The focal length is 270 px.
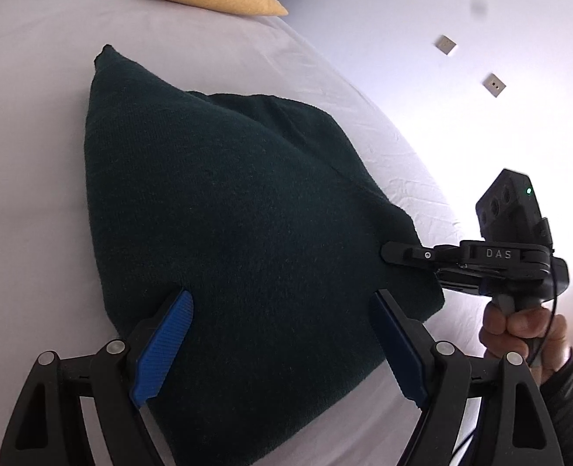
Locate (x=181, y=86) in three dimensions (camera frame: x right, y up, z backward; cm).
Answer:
(-12.0, 16.6, -25.9)

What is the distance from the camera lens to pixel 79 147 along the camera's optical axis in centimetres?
15.3

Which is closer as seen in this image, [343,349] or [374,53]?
[343,349]

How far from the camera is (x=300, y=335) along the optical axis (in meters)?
0.130

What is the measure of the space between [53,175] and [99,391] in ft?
0.516

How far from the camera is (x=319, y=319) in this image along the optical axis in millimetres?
141

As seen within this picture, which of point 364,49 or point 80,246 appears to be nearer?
point 80,246

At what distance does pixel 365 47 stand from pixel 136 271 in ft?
5.917

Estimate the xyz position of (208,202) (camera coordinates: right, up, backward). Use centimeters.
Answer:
(-3.9, 1.5, -13.1)

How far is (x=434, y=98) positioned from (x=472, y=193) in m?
0.552

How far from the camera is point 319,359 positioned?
128 mm

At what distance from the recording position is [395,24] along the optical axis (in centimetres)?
115.3

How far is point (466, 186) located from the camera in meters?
1.198

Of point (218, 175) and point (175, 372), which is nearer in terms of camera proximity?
point (175, 372)

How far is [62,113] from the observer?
0.156 meters

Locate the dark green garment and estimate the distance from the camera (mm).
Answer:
(222,245), 128 mm

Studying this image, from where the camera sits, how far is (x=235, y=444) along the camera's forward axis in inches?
3.57

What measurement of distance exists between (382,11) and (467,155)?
1030 millimetres
